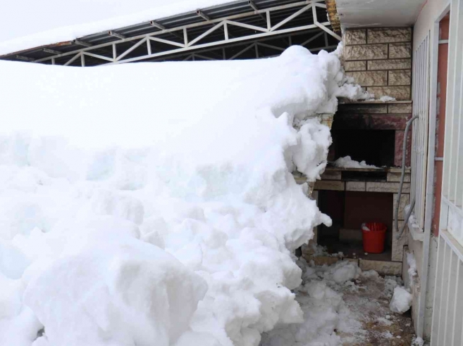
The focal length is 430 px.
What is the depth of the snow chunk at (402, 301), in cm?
496.5
